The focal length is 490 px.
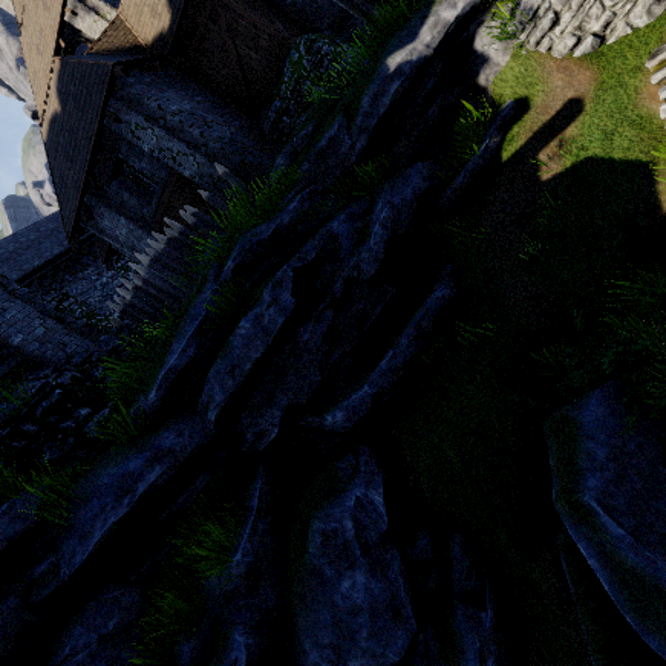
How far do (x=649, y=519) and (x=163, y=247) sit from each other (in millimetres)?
11266

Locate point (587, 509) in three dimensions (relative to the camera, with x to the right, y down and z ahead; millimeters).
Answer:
(2884, 1965, 5572)

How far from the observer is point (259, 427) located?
886 cm

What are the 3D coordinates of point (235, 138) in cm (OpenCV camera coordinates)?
(-320, -645, 1583)

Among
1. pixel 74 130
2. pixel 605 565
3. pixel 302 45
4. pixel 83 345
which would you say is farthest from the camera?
pixel 74 130

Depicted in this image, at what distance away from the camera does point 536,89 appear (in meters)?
9.45

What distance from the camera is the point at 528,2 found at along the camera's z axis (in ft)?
29.1

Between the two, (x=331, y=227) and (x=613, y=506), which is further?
(x=331, y=227)

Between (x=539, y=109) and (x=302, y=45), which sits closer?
(x=539, y=109)

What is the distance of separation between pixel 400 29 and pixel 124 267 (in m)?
25.9

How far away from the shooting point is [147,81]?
1547cm

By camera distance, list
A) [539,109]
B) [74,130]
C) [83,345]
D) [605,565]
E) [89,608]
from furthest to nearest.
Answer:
[74,130] > [83,345] > [539,109] > [89,608] > [605,565]

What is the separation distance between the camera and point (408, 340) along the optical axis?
356 inches

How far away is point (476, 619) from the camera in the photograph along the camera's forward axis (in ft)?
25.4

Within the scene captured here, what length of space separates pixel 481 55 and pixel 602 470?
8352mm

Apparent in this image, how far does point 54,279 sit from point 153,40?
636 inches

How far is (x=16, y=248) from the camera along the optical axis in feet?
90.6

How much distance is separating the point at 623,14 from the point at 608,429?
25.3ft

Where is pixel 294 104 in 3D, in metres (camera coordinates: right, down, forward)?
(-1.27, -7.72, 15.97)

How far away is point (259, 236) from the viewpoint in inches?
368

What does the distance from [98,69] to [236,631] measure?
50.2 ft

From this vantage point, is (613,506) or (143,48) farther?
(143,48)

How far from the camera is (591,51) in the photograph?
8876 mm
